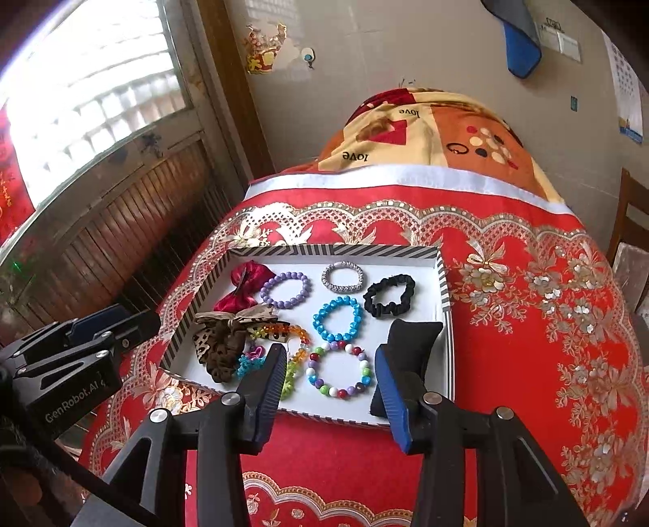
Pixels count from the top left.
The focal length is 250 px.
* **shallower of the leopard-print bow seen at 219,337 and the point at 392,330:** The point at 392,330
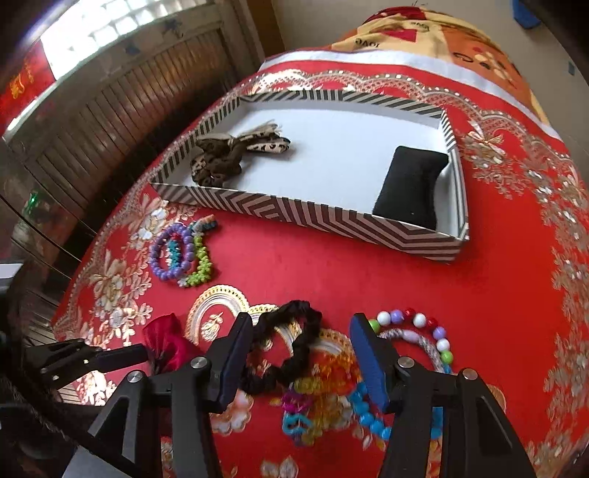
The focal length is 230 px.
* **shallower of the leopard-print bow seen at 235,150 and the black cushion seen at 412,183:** The black cushion
